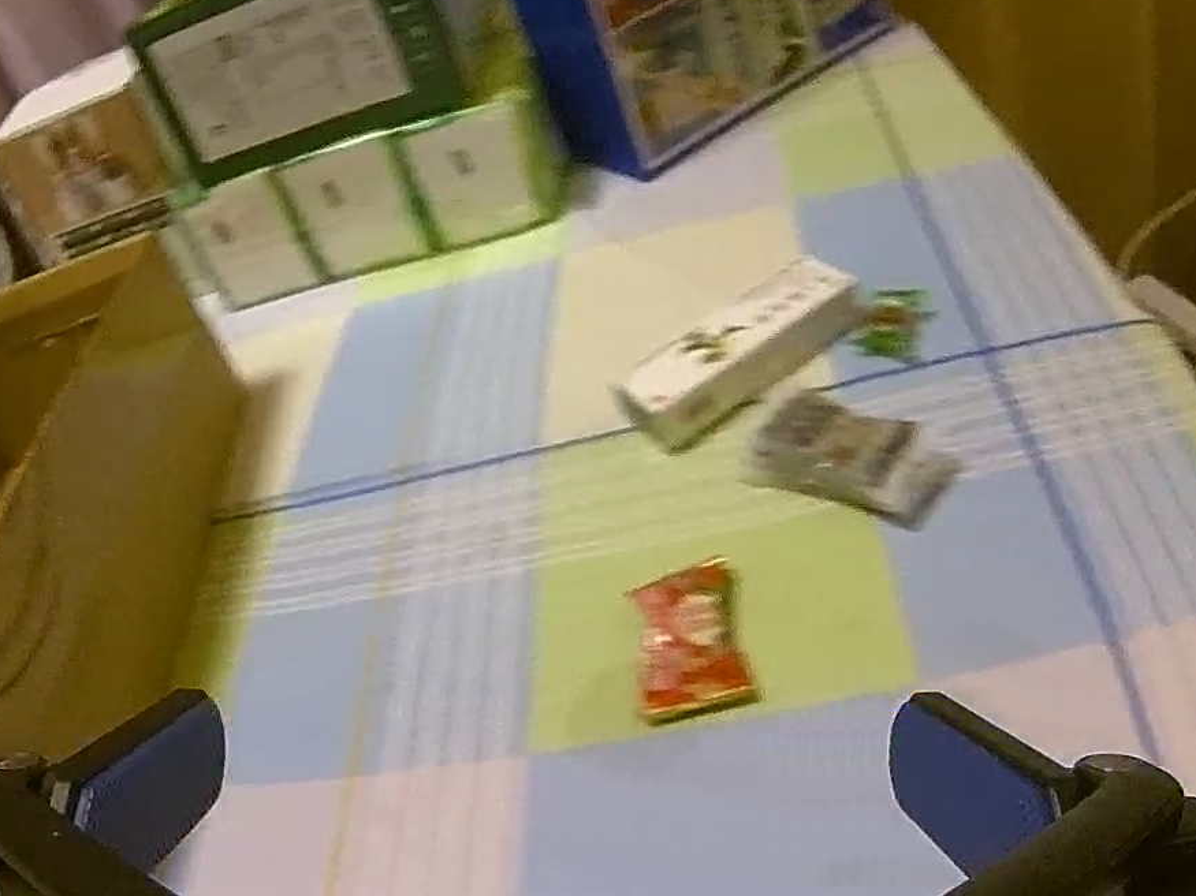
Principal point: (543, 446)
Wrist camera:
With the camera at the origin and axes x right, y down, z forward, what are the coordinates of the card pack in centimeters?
(12.3, 0.0, 41.6)

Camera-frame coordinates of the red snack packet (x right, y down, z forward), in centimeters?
(5.3, 7.0, 38.2)

